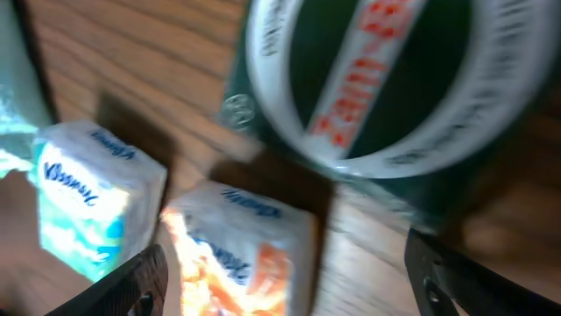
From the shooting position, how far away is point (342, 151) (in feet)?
0.222

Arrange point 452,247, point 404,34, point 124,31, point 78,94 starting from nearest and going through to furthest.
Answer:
point 404,34, point 452,247, point 124,31, point 78,94

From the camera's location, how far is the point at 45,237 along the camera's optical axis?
138 mm

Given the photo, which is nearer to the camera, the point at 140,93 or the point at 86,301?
the point at 86,301

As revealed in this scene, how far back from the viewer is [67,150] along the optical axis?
4.65 inches

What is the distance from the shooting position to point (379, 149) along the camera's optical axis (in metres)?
0.064

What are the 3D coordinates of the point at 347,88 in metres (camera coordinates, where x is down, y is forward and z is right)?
(-0.015, 0.063, 0.015)

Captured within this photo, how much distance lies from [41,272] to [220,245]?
11.02 inches

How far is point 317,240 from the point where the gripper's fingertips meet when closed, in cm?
2.3

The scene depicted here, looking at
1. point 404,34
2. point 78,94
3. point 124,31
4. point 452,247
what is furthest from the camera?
point 78,94

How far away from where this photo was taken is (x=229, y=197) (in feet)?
0.356

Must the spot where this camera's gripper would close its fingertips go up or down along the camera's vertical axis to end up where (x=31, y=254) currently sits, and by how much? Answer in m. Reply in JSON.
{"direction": "down", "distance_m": 0.057}

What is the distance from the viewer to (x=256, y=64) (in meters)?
0.070

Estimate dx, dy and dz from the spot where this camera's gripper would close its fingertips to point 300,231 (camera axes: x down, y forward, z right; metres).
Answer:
(-0.010, 0.001, 0.008)

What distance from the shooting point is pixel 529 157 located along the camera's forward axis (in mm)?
74

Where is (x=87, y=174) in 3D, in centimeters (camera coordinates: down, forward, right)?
(0.7, 11.5, -7.8)

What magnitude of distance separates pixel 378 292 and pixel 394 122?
79 millimetres

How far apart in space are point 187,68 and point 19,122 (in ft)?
0.348

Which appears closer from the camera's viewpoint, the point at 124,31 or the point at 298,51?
the point at 298,51

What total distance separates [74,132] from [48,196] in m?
0.030

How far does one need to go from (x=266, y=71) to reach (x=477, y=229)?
7.9 cm

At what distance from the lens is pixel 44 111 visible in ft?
0.507

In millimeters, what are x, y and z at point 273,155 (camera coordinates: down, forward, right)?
(0, 108, -2)

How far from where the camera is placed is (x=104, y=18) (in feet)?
0.391

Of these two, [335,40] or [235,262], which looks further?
[235,262]

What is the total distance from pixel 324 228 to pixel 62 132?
4.70 inches

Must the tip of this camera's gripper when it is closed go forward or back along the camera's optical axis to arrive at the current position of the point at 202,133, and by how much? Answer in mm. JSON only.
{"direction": "forward", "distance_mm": 24}
